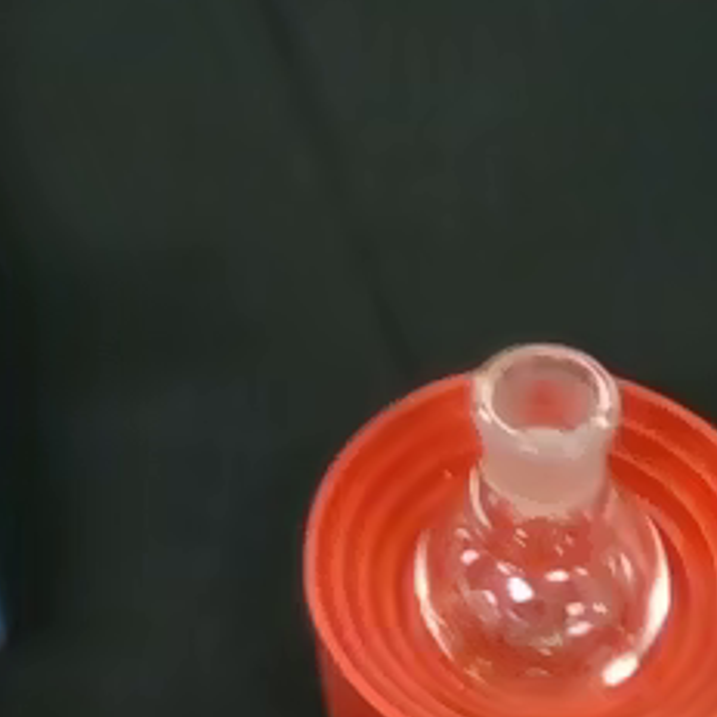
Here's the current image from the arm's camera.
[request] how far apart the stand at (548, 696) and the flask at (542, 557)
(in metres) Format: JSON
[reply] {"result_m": 0.031}
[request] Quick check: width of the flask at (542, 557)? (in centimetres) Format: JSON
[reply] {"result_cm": 3.9}
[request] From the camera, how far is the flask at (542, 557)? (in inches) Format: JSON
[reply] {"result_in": 14.2}
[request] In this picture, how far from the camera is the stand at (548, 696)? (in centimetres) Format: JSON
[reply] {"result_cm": 37.1}
